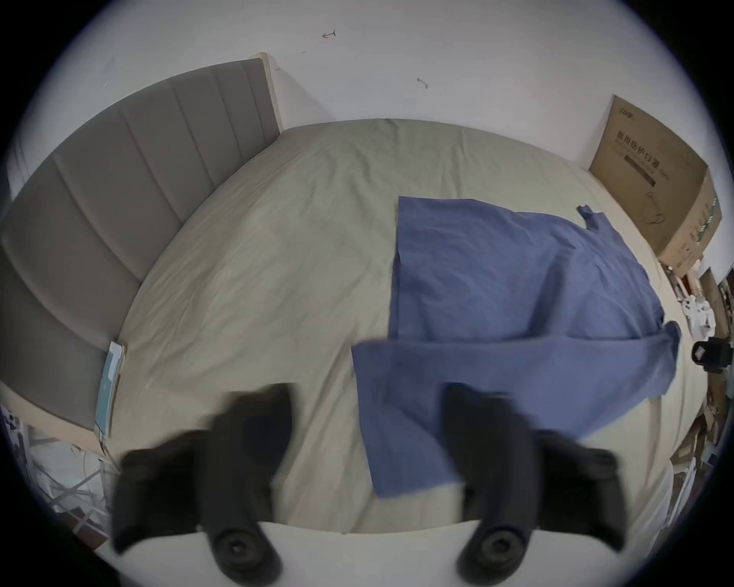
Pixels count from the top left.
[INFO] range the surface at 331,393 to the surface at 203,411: 14 cm
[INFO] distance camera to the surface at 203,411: 16 cm
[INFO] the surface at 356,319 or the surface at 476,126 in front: The surface at 356,319
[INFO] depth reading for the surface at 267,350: 20 cm
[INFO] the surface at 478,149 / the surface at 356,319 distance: 59 cm
